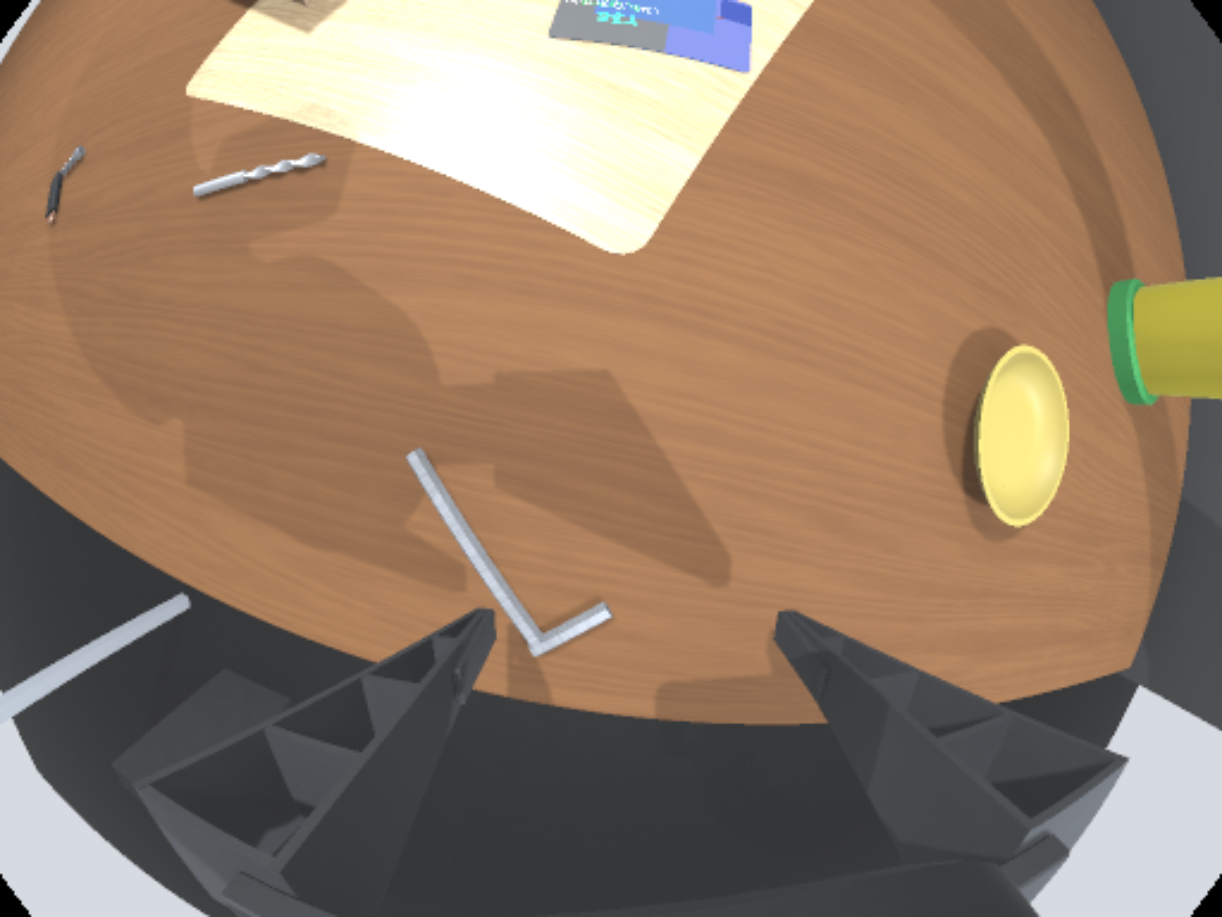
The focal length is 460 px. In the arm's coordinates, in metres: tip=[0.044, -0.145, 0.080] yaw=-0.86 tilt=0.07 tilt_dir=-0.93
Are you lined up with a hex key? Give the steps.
Hex key: pixel (490, 571)
Where the gripper would land: (630, 600)
Gap right in the image ≈ -0.048 m
Gap up in the image ≈ 0.013 m
Image right, in the arm's axes = (cos(yaw), sin(yaw)) = (cos(-0.86), sin(-0.86)) = (0.652, -0.758)
Image up, in the arm's axes = (-sin(yaw), cos(yaw)) = (0.758, 0.652)
Move = gap right × image right + gap up × image up = -0.048 × (0.652, -0.758) + 0.013 × (0.758, 0.652) = (-0.021, 0.045) m
New position = tip + move = (0.044, -0.145) + (-0.021, 0.045) = (0.023, -0.100) m
Distance to move = √((-0.021)² + 0.045²) = 0.050 m
Lined up (within 0.02 m)? 0.050 ≥ 0.02, so no
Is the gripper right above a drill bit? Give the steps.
Drill bit: pixel (256, 173)
Where the gripper would land: (630, 600)
Gap right in the image ≈ -0.160 m
Gap up in the image ≈ 0.171 m
Image right, in the arm's axes = (cos(yaw), sin(yaw)) = (cos(-0.86), sin(-0.86)) = (0.652, -0.758)
Image up, in the arm's axes = (-sin(yaw), cos(yaw)) = (0.758, 0.652)
Move = gap right × image right + gap up × image up = -0.160 × (0.652, -0.758) + 0.171 × (0.758, 0.652) = (0.025, 0.233) m
New position = tip + move = (0.044, -0.145) + (0.025, 0.233) = (0.069, 0.088) m
Distance to move = √(0.025² + 0.233²) = 0.234 m
Lined up (within 0.02 m)? 0.234 ≥ 0.02, so no
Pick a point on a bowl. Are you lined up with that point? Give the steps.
Bowl: pixel (1020, 435)
Where the gripper would land: (630, 600)
Gap right in the image ≈ 0.193 m
Gap up in the image ≈ 0.065 m
Image right, in the arm's axes = (cos(yaw), sin(yaw)) = (cos(-0.86), sin(-0.86)) = (0.652, -0.758)
Image up, in the arm's axes = (-sin(yaw), cos(yaw)) = (0.758, 0.652)
Move = gap right × image right + gap up × image up = 0.193 × (0.652, -0.758) + 0.065 × (0.758, 0.652) = (0.175, -0.104) m
New position = tip + move = (0.044, -0.145) + (0.175, -0.104) = (0.219, -0.249) m
Distance to move = √(0.175² + (-0.104)²) = 0.204 m
Lined up (within 0.02 m)? 0.204 ≥ 0.02, so no
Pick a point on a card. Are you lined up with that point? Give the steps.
Card: pixel (662, 27)
Where the gripper would land: (630, 600)
Gap right in the image ≈ 0.011 m
Gap up in the image ≈ 0.236 m
Image right, in the arm's axes = (cos(yaw), sin(yaw)) = (cos(-0.86), sin(-0.86)) = (0.652, -0.758)
Image up, in the arm's axes = (-sin(yaw), cos(yaw)) = (0.758, 0.652)
Move = gap right × image right + gap up × image up = 0.011 × (0.652, -0.758) + 0.236 × (0.758, 0.652) = (0.186, 0.146) m
New position = tip + move = (0.044, -0.145) + (0.186, 0.146) = (0.230, 0.001) m
Distance to move = √(0.186² + 0.146²) = 0.236 m
Lined up (within 0.02 m)? 0.236 ≥ 0.02, so no
